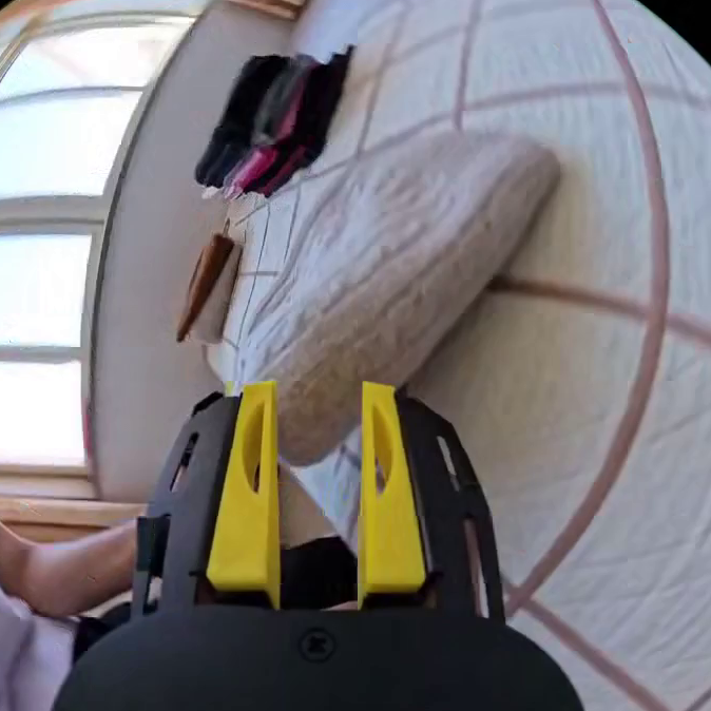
Depth-wise, which is further back, the spot at pixel <97, 457> or the spot at pixel <487, 348>? The spot at pixel <97, 457>
Guess how far the spot at pixel <169, 273> is from the lens. 105.3 cm
How much further from the camera does the spot at pixel <161, 375> appear to be than the spot at pixel <322, 475>? 81.0 cm
Which object has the greater depth, the spot at pixel <362, 637> or the spot at pixel <138, 388>? The spot at pixel <138, 388>
Please compute the straight-line distance between the spot at pixel <322, 475> and the spot at pixel <97, 457>. 141.3 cm
